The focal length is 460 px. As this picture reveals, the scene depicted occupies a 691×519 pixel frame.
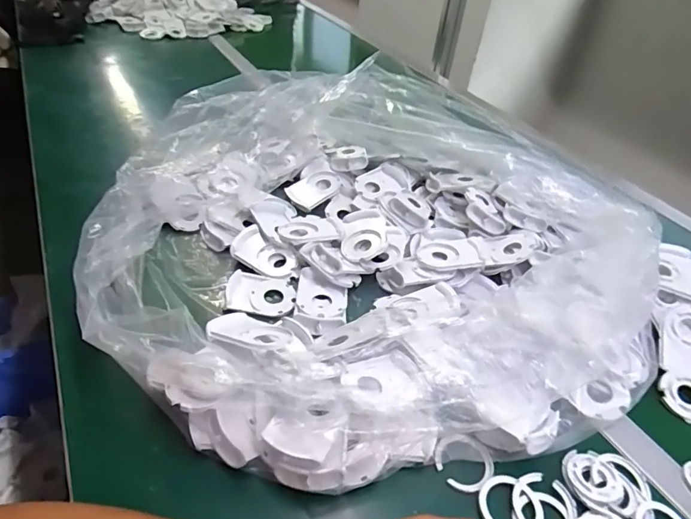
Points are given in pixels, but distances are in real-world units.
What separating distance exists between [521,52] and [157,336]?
2.049 meters

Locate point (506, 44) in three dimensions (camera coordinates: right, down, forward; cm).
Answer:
(68.1, -90.5, 194.6)

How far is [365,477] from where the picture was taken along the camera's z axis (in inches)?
15.17

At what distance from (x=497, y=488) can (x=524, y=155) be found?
0.435 meters

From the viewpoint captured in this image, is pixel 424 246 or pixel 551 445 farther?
pixel 424 246

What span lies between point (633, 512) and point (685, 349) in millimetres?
214

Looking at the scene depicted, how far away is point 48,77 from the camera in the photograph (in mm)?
1074

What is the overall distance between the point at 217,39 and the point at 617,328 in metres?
1.300

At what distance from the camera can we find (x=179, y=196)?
0.627 metres

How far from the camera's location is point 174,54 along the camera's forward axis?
1303mm

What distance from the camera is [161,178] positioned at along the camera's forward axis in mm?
595

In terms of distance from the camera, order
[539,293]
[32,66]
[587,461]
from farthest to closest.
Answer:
1. [32,66]
2. [539,293]
3. [587,461]

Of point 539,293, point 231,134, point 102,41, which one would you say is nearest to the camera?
point 539,293

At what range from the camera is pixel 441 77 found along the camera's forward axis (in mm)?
1220

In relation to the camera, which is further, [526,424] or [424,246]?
[424,246]

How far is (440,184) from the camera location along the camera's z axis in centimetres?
68.2

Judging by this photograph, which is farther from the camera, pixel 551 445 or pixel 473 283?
pixel 473 283

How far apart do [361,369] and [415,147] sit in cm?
42.4

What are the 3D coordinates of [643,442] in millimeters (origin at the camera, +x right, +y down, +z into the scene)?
(289, 178, 448)

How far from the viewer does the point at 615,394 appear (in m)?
0.454

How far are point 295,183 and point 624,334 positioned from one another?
1.569ft

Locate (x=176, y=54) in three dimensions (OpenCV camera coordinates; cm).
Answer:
(-47.6, -57.9, 130.3)

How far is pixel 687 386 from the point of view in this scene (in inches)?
19.17
